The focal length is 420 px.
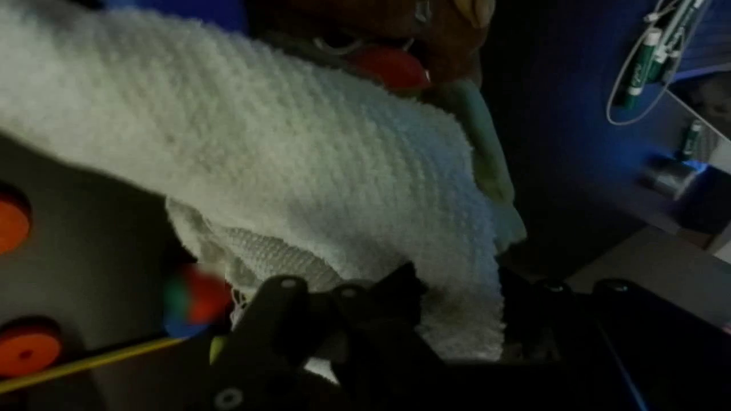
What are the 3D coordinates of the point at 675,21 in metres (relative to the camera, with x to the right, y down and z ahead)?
(0.375, -0.227, 0.510)

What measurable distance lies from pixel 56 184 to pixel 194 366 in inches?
8.76

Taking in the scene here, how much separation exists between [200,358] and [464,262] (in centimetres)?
34.2

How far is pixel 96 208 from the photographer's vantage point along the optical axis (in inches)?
10.24

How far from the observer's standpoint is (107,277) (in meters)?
0.289

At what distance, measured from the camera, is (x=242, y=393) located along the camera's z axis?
8.1 cm

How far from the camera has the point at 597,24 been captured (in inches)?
18.73

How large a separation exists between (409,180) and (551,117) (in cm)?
47.1

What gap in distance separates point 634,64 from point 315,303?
0.626 m

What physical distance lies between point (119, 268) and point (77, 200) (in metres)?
0.062

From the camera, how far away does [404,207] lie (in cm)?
13.0

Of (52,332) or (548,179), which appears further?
(548,179)

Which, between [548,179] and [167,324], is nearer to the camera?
[167,324]

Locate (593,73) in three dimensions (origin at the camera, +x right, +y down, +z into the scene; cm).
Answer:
(28.5, -16.9, 53.0)

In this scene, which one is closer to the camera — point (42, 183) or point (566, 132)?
point (42, 183)

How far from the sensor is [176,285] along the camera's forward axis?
1.040 feet

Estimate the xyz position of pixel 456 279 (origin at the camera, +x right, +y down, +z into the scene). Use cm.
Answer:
(2.8, 2.3, 13.2)

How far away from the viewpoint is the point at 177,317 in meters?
0.325

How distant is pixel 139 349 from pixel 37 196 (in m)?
0.157

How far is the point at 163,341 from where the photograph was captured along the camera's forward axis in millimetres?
349

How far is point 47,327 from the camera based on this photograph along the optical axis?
0.921 ft

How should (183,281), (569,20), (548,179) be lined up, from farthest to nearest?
(548,179) > (569,20) > (183,281)

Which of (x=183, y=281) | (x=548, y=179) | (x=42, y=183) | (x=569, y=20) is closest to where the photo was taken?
(x=42, y=183)
